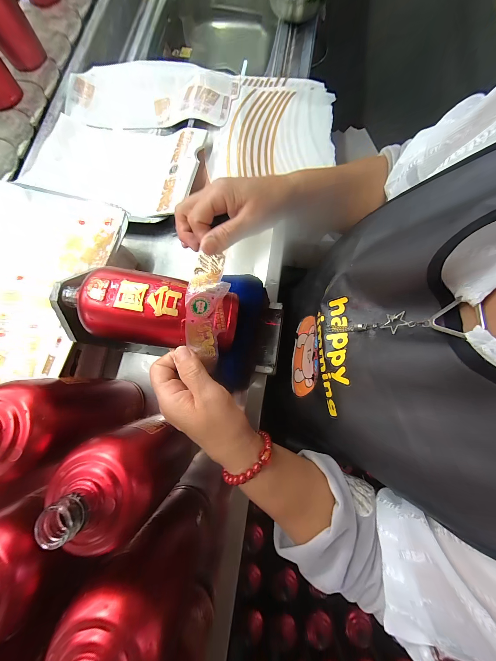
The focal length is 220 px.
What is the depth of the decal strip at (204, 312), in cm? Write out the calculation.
Edge pixels: (222, 253), (210, 372)
Real size ~ 12.4 cm
Size in pixels = sqrt((222 - 210)**2 + (372 - 253)**2) = 120 px
Depth = focal length * real size / size in pixels = 220 * 12.4 / 120 = 22.7 cm
